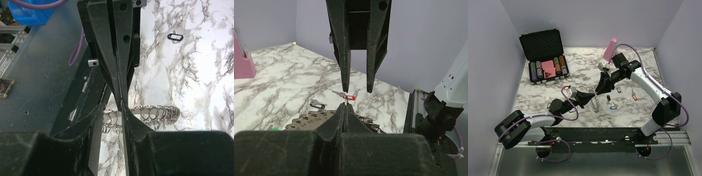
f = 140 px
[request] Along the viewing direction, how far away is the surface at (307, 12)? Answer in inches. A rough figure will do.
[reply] Around 30 inches
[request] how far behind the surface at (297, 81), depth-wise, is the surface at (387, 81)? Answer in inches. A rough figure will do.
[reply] Around 9 inches
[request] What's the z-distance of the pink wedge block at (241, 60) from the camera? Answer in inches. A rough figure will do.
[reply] Around 18 inches
